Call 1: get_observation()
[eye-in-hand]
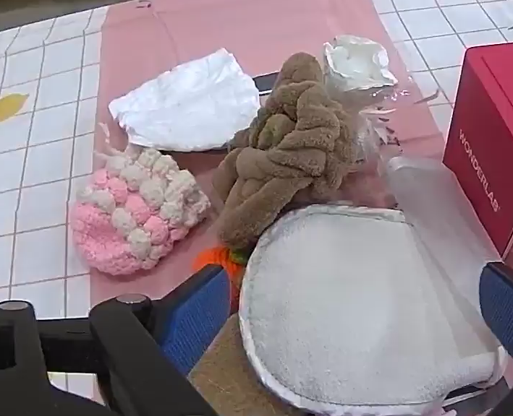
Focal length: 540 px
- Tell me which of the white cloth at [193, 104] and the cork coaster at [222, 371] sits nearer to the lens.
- the cork coaster
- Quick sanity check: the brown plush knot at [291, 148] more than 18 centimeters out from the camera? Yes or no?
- yes
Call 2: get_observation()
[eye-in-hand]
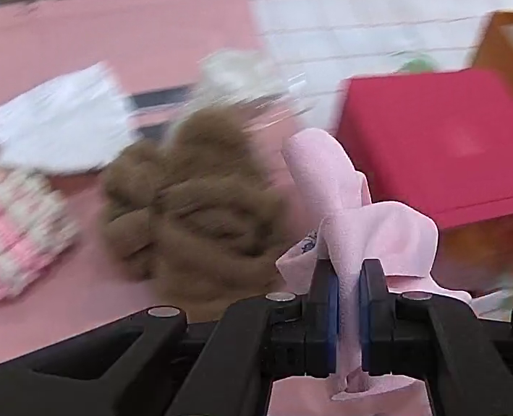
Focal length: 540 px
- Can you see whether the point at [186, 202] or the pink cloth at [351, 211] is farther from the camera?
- the point at [186, 202]
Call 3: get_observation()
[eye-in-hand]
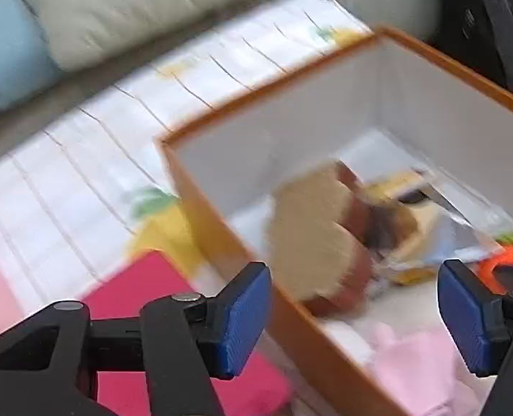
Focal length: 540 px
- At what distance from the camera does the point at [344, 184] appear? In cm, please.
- approx. 37.6 centimeters
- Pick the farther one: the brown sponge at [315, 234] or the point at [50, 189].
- the point at [50, 189]
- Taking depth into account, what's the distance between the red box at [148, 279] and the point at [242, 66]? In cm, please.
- approx. 36.0 centimeters
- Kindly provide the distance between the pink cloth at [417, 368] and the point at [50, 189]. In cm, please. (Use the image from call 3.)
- approx. 38.0 centimeters
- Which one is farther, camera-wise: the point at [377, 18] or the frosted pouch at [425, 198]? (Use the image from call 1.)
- the point at [377, 18]
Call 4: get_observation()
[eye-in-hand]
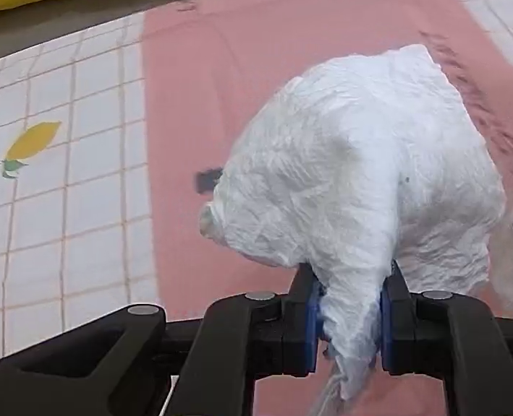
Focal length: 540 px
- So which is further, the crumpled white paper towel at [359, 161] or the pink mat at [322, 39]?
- the pink mat
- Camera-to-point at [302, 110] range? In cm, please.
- approx. 15.3 centimeters
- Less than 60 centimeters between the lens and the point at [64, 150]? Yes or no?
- yes
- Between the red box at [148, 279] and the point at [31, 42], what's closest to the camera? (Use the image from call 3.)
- the red box at [148, 279]
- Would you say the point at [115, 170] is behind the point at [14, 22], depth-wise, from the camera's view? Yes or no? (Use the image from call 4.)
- no
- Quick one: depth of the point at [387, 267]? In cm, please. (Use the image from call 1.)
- approx. 30.8 centimeters
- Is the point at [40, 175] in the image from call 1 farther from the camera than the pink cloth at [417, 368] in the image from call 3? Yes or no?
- yes
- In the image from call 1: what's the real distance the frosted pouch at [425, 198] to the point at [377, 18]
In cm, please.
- approx. 25.7 centimeters
